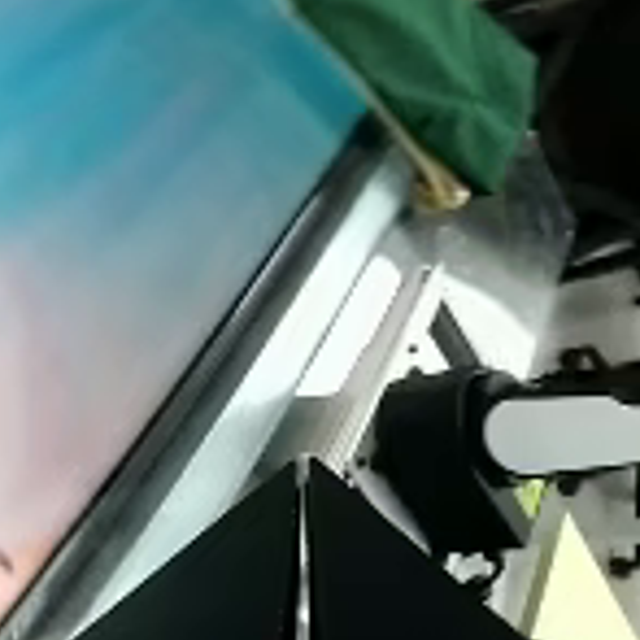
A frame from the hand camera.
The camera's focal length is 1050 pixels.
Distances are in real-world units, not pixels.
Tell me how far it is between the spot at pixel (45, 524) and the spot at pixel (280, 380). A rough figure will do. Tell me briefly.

approx 21 cm

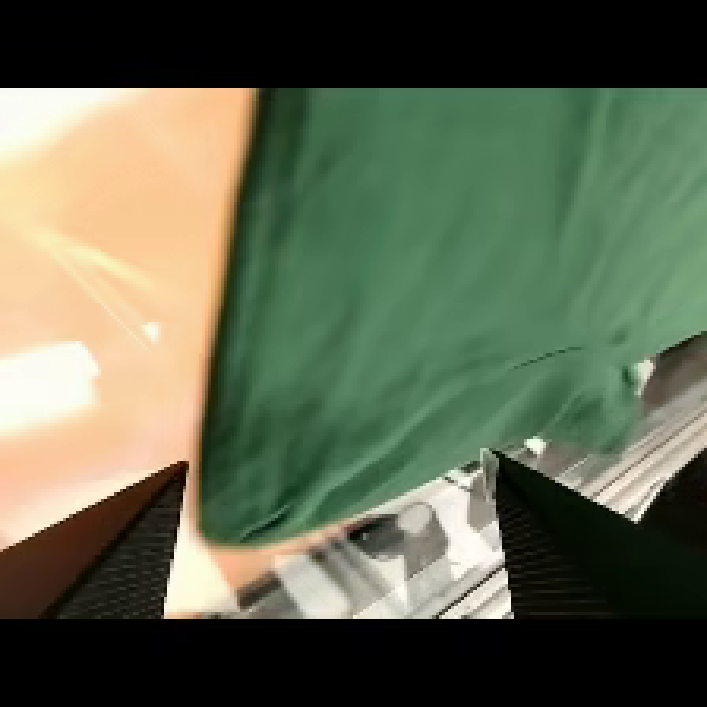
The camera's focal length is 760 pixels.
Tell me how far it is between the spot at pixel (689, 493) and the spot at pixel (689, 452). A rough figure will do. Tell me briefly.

approx 4 cm

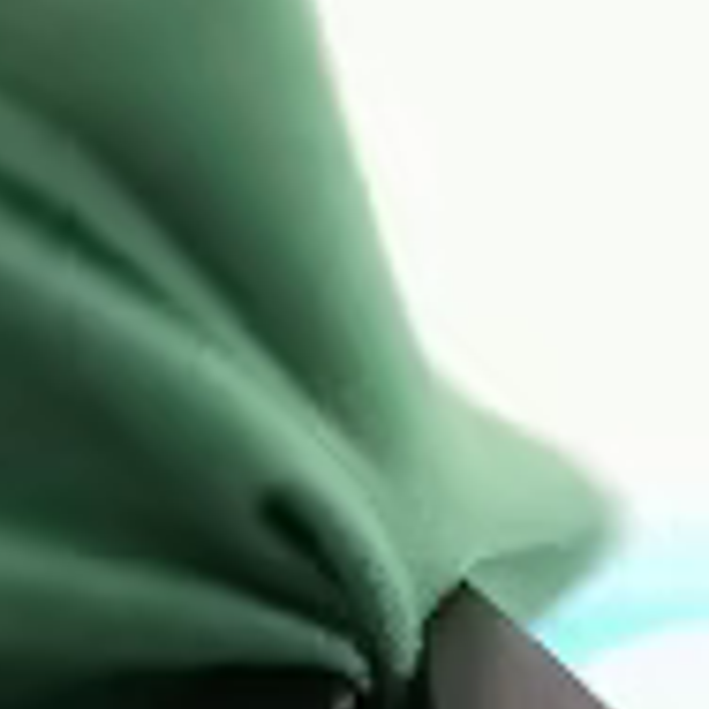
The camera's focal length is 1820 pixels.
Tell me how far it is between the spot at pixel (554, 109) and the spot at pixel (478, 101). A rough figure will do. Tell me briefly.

approx 4 cm

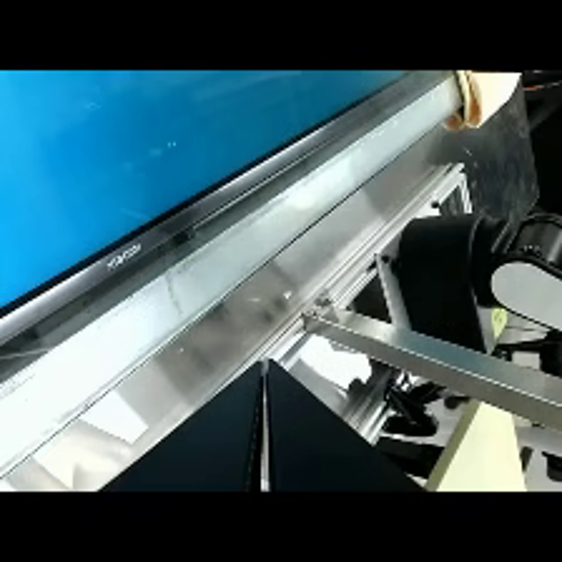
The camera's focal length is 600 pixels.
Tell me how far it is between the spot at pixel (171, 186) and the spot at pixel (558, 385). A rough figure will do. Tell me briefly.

approx 27 cm

